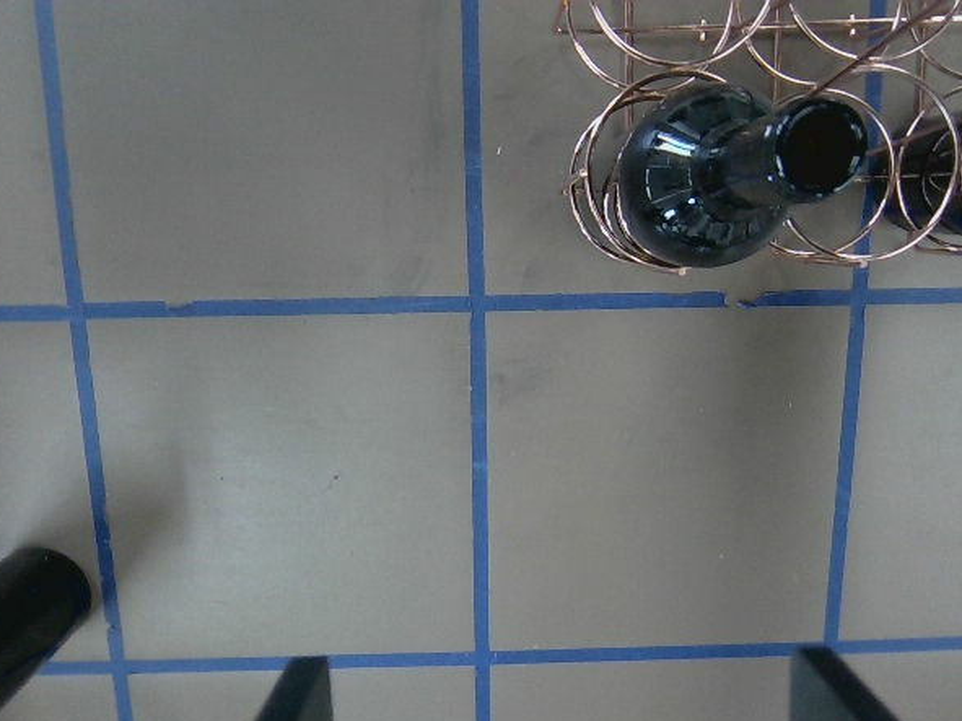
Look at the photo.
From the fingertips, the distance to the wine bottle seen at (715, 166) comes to 17.8 cm.
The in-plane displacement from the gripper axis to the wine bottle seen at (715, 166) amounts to 6.2 cm right and 12.6 cm up.
